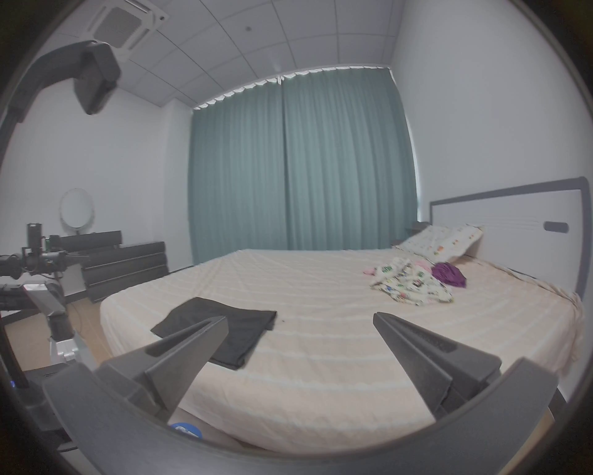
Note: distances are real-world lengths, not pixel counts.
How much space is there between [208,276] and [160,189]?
2.003 m

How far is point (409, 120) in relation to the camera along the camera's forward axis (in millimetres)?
1423

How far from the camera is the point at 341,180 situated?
178.6 cm

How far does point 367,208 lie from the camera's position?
1.759m

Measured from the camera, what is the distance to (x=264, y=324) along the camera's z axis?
40.7 cm

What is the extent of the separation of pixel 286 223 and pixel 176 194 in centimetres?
182.6

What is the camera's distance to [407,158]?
1.573m

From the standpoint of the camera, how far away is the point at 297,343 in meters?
0.349

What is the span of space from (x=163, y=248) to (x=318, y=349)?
253.5 cm

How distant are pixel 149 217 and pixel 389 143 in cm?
325.5

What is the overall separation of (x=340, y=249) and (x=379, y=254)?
0.669m

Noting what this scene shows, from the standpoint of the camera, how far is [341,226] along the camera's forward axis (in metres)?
1.852

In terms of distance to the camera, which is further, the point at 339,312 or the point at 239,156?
the point at 239,156

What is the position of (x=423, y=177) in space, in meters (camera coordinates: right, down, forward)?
(1.383, -0.654, 1.382)

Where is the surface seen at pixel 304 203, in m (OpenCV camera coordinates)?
(0.102, -0.415, 1.916)

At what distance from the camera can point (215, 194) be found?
86.16 inches

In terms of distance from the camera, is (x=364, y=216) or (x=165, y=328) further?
(x=364, y=216)

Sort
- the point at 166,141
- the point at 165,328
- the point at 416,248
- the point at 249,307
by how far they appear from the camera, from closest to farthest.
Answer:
the point at 165,328
the point at 249,307
the point at 416,248
the point at 166,141

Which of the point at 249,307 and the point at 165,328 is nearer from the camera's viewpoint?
the point at 165,328

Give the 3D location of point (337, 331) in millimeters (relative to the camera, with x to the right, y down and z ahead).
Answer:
(111, 250, 383)

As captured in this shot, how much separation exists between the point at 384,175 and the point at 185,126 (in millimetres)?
3201

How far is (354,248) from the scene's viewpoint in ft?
6.056

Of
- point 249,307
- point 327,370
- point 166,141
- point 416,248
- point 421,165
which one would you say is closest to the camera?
point 327,370
